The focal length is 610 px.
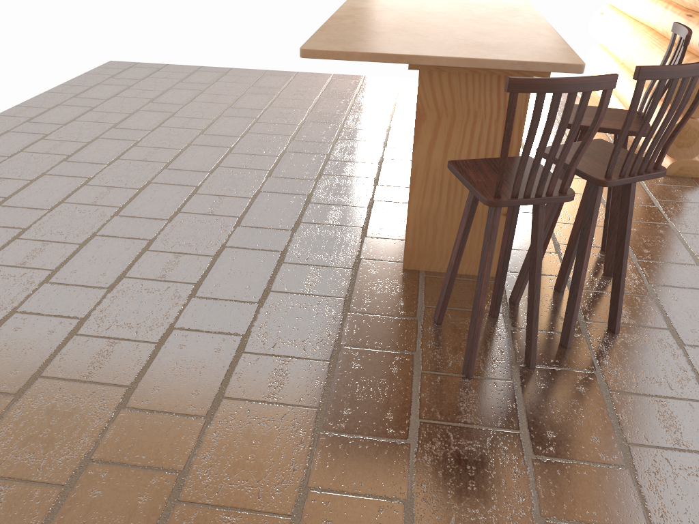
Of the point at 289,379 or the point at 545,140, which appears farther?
the point at 289,379

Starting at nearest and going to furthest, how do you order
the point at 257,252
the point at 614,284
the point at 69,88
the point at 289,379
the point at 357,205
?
the point at 289,379
the point at 614,284
the point at 257,252
the point at 357,205
the point at 69,88

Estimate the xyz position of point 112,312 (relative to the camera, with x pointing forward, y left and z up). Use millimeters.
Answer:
(3038, 1187, -252)

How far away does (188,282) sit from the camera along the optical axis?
10.8 ft

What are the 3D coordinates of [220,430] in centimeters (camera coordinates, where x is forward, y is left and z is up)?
(238, 51, -66)

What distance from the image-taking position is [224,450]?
90.4 inches

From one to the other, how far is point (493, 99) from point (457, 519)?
6.24 feet

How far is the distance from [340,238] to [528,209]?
1385 mm

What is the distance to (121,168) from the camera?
464cm

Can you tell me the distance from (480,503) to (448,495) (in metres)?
0.11

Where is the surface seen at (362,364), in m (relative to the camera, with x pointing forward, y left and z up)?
(2.74, -0.06, -0.47)

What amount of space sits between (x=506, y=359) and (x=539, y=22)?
6.17ft

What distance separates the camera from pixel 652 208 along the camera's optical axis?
426cm

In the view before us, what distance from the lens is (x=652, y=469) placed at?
7.46 feet

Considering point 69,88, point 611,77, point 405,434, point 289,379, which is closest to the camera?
point 611,77

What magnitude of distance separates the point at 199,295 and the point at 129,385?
2.33 ft

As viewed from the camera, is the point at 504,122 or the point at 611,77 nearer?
the point at 611,77

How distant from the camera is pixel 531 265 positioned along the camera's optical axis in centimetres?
257

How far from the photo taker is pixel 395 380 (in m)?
2.66

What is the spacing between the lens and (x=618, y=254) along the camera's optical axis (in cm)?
283

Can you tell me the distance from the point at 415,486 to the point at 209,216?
7.89ft

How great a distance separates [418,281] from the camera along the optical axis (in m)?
3.36

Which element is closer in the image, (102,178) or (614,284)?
(614,284)
